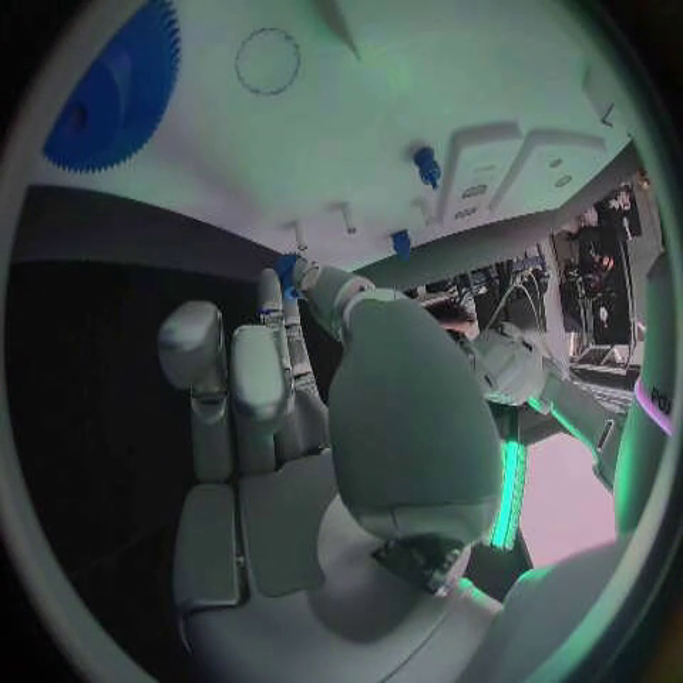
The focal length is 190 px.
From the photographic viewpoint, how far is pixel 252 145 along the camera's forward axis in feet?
0.231

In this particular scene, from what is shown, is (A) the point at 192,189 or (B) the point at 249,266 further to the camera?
(B) the point at 249,266

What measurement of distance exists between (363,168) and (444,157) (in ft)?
0.197

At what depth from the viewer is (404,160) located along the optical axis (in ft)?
0.331

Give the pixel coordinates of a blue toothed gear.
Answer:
(117, 88)

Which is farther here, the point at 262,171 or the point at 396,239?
the point at 396,239

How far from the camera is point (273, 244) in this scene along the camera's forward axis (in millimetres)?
164

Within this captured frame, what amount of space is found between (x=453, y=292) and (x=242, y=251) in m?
1.671

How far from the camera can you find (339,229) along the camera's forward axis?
0.174 metres

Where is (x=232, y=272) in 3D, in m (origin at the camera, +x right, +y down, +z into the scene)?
(-0.120, -0.064, 0.197)

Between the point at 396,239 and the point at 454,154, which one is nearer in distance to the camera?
the point at 454,154

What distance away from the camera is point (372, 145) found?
88 millimetres

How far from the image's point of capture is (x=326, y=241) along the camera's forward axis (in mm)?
189

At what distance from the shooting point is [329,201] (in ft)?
0.428

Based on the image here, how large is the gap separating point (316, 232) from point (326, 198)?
4.3 cm

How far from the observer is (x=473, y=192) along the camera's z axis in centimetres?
12.7

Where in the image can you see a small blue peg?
[285, 272]

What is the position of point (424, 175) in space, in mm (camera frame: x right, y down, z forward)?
(57, -86, 99)

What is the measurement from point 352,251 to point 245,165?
0.537ft
